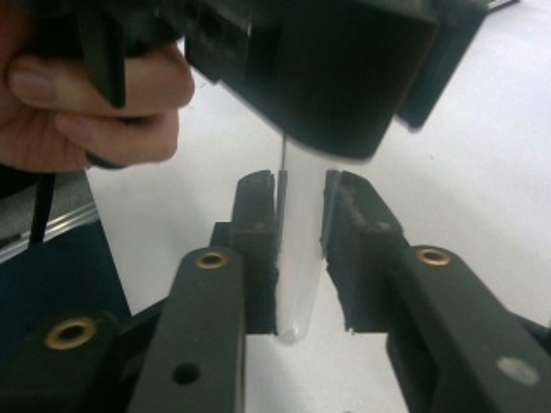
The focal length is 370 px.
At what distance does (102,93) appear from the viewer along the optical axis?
0.12 metres

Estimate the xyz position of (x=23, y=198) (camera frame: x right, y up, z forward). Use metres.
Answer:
(-0.852, 0.026, 1.246)

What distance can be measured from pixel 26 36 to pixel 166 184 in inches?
6.26

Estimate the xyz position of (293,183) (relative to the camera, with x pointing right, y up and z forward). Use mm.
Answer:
(4, 5, 81)

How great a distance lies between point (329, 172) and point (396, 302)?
30 mm

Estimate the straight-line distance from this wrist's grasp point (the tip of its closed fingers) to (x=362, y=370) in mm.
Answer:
88

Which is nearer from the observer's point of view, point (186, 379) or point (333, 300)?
point (186, 379)

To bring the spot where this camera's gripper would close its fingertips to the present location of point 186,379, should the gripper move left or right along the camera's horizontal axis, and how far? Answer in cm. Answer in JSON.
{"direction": "left", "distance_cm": 2.0}

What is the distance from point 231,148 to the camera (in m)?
0.29

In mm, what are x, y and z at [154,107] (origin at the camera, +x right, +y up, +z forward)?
(-45, 37, 139)

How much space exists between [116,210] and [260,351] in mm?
153

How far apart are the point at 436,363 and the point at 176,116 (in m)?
0.14

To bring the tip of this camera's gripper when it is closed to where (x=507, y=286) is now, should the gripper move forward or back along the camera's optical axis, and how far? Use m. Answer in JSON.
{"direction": "forward", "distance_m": 0.069}

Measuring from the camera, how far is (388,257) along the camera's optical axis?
7.8cm

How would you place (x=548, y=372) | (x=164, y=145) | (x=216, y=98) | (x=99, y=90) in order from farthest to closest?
(x=216, y=98), (x=164, y=145), (x=99, y=90), (x=548, y=372)

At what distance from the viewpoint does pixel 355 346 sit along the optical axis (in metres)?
0.17

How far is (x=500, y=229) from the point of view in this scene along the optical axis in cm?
20.4

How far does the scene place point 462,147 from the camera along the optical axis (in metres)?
0.25

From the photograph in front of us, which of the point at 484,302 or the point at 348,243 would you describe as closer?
the point at 484,302

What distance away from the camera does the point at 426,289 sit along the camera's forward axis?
6.4 centimetres

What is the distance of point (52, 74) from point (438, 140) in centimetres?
23.5

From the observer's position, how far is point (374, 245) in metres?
0.08

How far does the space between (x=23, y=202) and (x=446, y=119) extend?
4.493ft

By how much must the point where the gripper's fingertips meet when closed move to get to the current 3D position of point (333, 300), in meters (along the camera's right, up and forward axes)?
(0.021, -0.039, 0.078)

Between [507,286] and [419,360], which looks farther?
[507,286]

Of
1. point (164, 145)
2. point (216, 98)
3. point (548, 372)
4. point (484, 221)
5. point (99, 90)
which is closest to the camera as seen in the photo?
point (548, 372)

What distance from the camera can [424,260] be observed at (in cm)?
7.2
